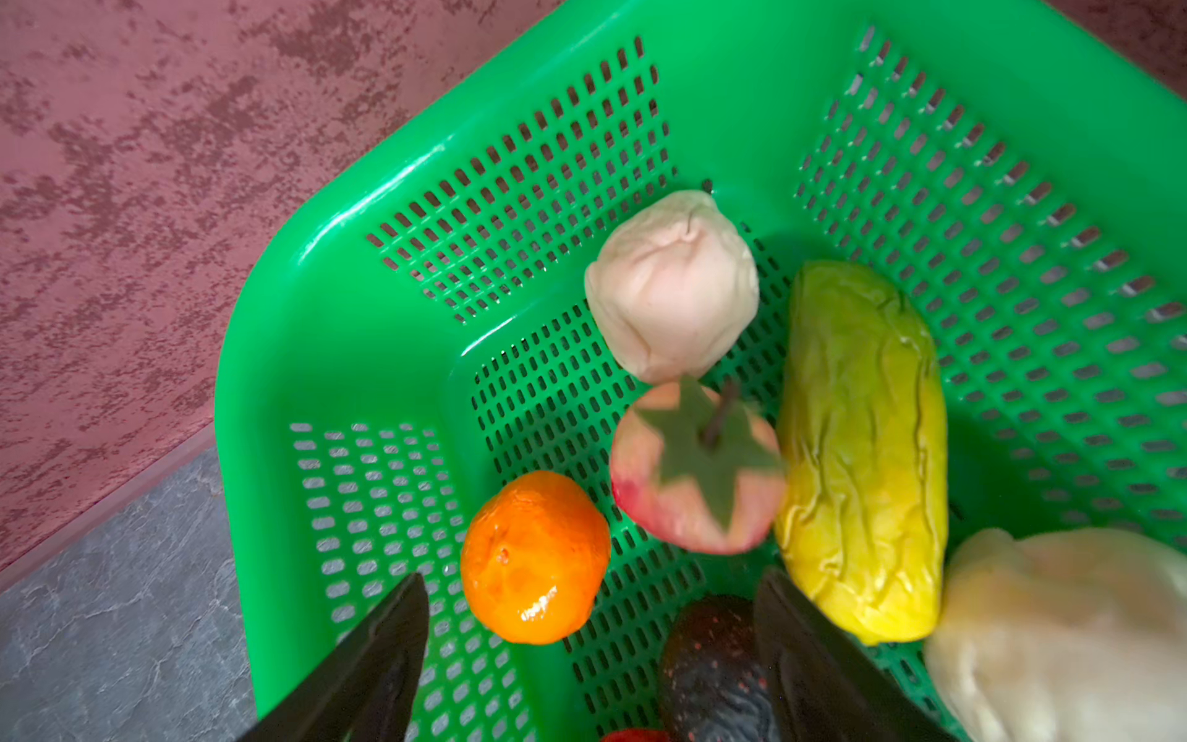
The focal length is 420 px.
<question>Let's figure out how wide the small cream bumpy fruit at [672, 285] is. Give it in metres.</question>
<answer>0.062 m or so.</answer>
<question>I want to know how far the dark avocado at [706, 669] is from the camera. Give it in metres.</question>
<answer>Looks like 0.126 m.</answer>
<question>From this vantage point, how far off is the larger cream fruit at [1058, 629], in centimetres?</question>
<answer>Its depth is about 9.9 cm.</answer>
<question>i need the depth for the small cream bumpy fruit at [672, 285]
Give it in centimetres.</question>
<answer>I'd say 14.4 cm.</answer>
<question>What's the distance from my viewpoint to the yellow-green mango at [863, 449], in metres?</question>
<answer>It's about 0.131 m away.</answer>
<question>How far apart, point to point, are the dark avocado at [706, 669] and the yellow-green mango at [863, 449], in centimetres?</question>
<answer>About 8.0 cm, straight-line.</answer>
